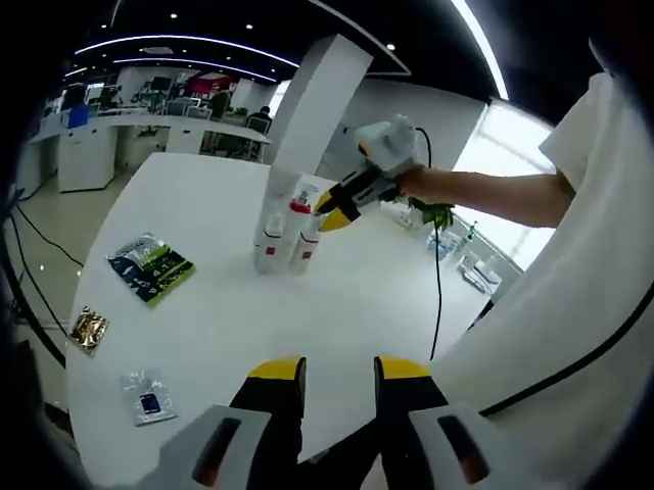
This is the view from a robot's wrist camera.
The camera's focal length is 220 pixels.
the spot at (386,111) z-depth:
2748mm
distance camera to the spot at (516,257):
1743mm
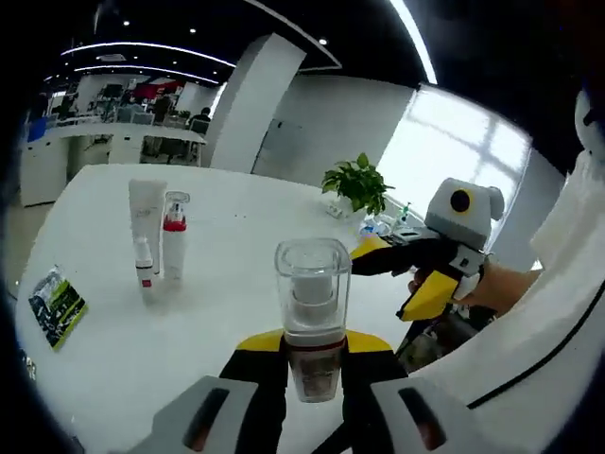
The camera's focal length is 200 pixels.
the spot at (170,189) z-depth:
579mm
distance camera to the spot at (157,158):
2294mm
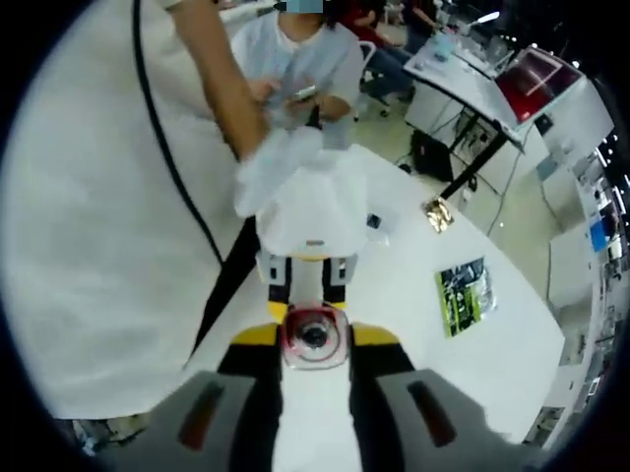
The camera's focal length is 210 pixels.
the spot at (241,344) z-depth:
79mm
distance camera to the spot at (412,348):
254mm
